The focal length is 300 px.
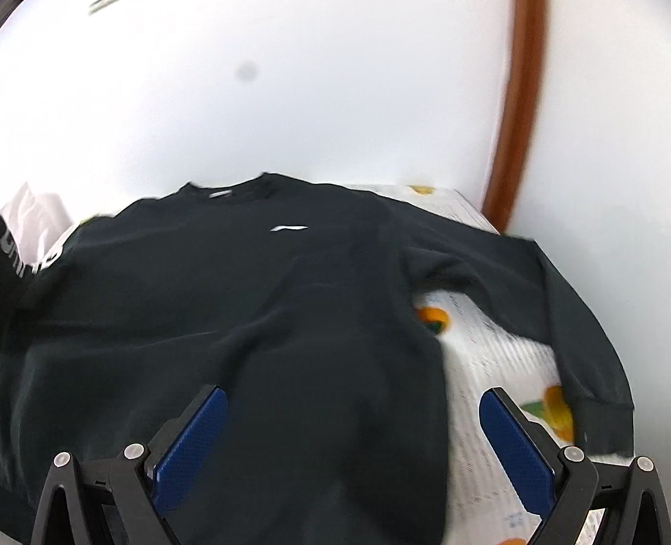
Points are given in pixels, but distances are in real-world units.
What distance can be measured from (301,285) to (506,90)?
1.756 feet

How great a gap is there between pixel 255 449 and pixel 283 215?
1.129 feet

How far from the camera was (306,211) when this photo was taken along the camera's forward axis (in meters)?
0.450

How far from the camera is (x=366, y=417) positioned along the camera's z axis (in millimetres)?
169

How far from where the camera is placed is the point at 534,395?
20.2 centimetres

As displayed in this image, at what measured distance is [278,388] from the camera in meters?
0.195

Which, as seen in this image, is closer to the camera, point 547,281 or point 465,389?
point 465,389

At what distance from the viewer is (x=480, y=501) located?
0.137 meters

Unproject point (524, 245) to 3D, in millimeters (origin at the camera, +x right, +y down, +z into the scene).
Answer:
(263, -44, 359)

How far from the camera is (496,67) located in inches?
16.21

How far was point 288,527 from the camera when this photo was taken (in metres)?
0.118

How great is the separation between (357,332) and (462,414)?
109mm

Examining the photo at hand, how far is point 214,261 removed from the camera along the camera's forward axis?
34.7cm

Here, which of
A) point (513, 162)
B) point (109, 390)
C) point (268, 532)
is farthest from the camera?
point (513, 162)

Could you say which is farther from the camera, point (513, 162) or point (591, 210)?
point (513, 162)

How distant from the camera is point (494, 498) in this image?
13.7cm

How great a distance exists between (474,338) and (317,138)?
1.359 feet

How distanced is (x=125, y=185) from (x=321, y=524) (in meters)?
0.636

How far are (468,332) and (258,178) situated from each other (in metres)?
0.426

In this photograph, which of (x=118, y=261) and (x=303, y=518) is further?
(x=118, y=261)

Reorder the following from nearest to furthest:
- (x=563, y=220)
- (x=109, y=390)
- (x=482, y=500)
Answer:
(x=482, y=500)
(x=109, y=390)
(x=563, y=220)

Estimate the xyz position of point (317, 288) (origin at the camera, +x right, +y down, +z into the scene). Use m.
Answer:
(-0.019, 0.016, 0.305)

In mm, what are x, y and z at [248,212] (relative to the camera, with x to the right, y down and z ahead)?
(-135, -95, 447)
